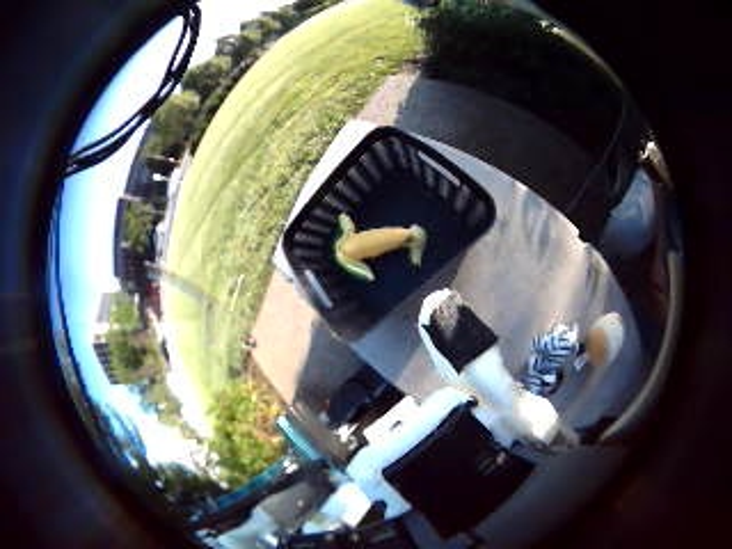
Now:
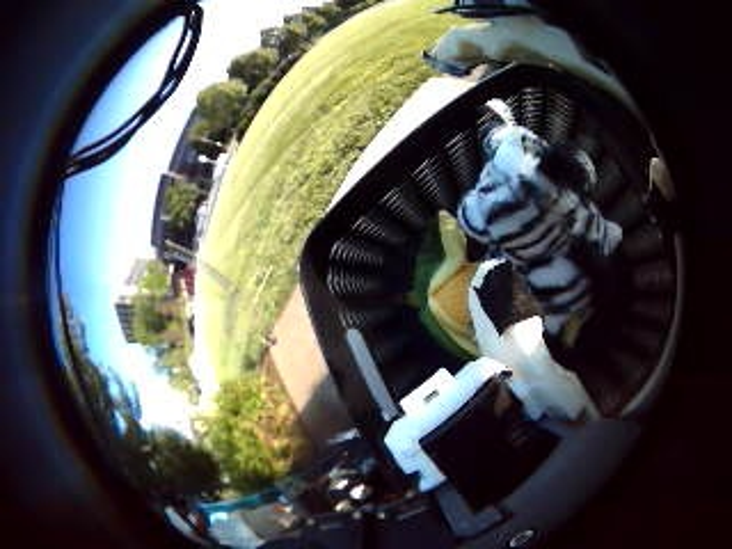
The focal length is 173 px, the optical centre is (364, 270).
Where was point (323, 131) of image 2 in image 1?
[277, 146]
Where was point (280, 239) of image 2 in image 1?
[247, 247]
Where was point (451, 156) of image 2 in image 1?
[340, 190]
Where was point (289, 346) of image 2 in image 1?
[269, 345]
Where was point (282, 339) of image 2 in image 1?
[262, 340]
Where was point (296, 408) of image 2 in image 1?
[286, 402]
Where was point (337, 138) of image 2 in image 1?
[290, 153]
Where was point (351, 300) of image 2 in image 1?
[306, 259]
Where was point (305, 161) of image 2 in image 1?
[262, 174]
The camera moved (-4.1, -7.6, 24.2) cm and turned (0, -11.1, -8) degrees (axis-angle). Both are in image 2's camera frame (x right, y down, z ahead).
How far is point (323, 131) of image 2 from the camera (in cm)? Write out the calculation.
In image 1: (277, 146)
Lens distortion: too large to triangulate
Depth by eye ~ 139.8 cm
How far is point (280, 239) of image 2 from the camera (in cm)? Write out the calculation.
In image 1: (247, 247)
Lens distortion: too large to triangulate
Depth by eye ~ 163.8 cm
